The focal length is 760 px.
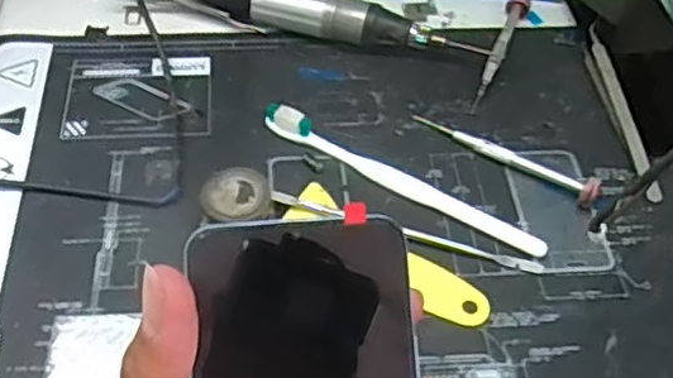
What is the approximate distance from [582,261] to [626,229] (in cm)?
4.1

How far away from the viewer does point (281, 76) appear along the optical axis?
526 mm

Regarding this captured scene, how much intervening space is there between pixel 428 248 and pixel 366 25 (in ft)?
0.569

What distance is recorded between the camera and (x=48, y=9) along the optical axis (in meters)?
0.560

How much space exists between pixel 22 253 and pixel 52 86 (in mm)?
137

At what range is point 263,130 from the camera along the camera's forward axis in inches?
19.14

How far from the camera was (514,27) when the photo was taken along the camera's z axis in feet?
1.850

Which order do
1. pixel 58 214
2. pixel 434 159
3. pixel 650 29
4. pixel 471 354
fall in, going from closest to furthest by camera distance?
pixel 471 354 → pixel 58 214 → pixel 434 159 → pixel 650 29

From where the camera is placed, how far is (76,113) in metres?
0.490

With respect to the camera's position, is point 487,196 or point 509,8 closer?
point 487,196

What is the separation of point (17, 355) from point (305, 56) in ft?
0.914

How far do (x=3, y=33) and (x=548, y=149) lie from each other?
1.271 feet

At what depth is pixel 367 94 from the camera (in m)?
0.517

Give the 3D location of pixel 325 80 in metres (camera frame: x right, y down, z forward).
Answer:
(-0.008, -0.075, 0.526)

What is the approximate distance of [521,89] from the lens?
1.720 feet

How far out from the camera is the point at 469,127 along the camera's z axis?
0.502 meters

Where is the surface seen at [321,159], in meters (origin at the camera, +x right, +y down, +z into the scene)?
(-0.009, -0.018, 0.473)

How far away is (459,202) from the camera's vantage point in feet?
1.504

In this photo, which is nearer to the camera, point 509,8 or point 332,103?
point 332,103

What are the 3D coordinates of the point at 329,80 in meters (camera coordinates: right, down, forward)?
(-0.005, -0.075, 0.526)

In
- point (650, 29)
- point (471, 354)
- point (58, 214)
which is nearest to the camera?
point (471, 354)

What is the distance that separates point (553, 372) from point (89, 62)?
358 mm

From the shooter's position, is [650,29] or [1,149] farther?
[650,29]
